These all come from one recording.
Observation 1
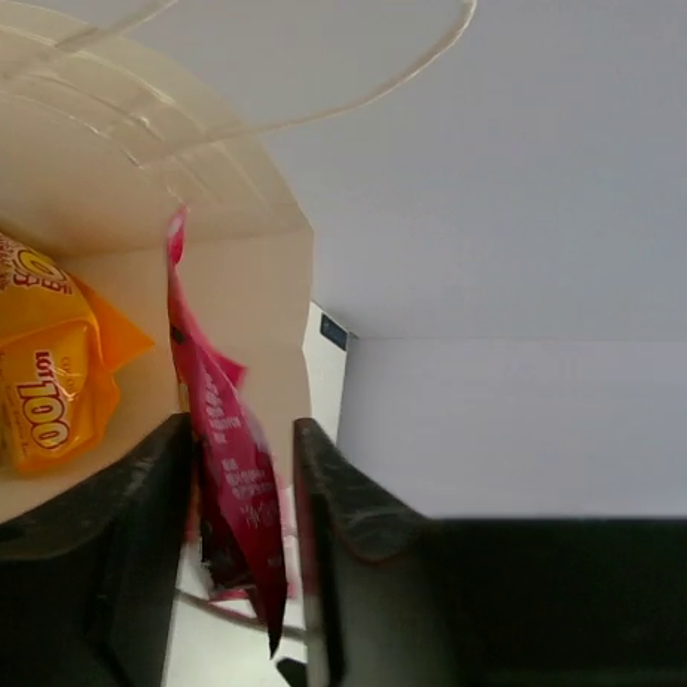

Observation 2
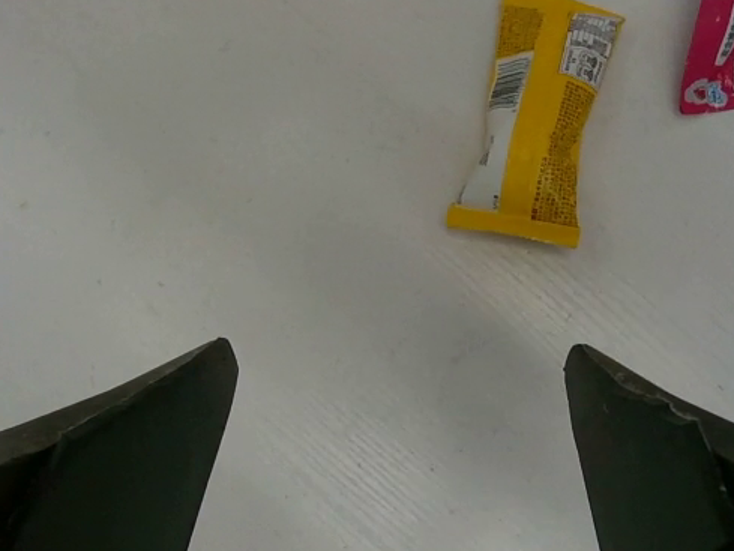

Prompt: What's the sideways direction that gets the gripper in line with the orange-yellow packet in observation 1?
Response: left

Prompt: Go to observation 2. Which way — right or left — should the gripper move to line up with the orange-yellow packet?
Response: right

